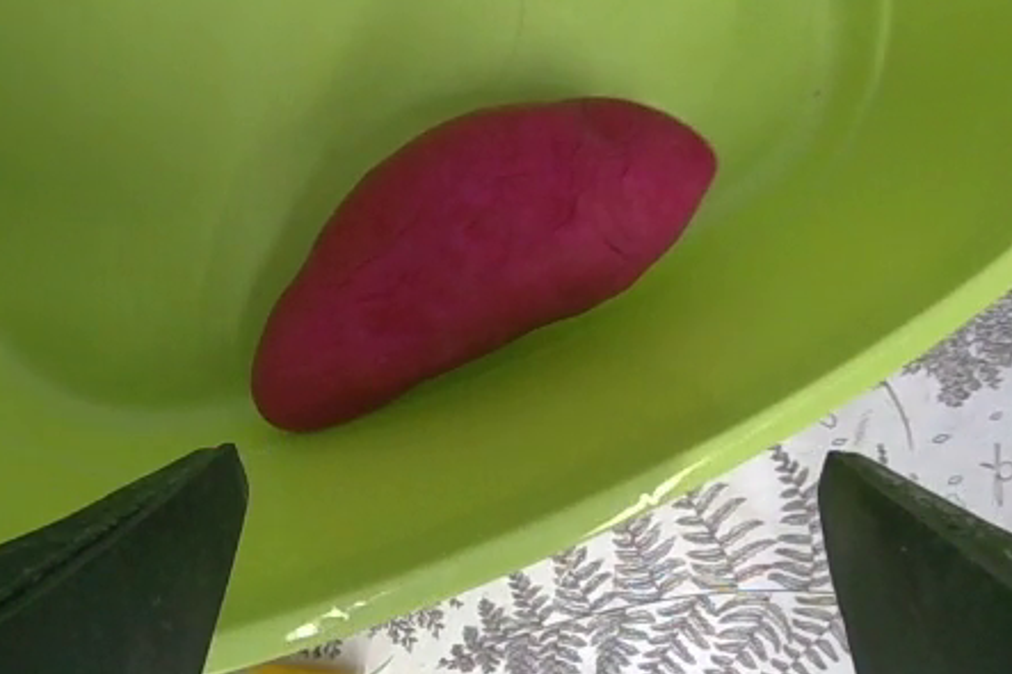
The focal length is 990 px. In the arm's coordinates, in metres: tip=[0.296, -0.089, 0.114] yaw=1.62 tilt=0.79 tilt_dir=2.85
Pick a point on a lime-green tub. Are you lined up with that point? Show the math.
Lime-green tub: pixel (14, 39)
Going straight down, the gripper lands at: (429, 388)
Offset right in the picture ~ -0.082 m
Offset up in the picture ~ 0.075 m
Picture right, in the arm's axes = (cos(yaw), sin(yaw)) = (cos(1.62), sin(1.62)) = (-0.049, 0.999)
Picture up, in the arm's axes = (-sin(yaw), cos(yaw)) = (-0.999, -0.049)
Move = offset right * picture right + offset up * picture up = -0.082 * (-0.049, 0.999) + 0.075 * (-0.999, -0.049) = (-0.071, -0.086) m
New position = tip + move = (0.296, -0.089) + (-0.071, -0.086) = (0.225, -0.175) m
Length of the move = sqrt((-0.071)**2 + (-0.086)**2) = 0.112 m
Lined up (within 0.02 m)? 0.112 >= 0.02, so no
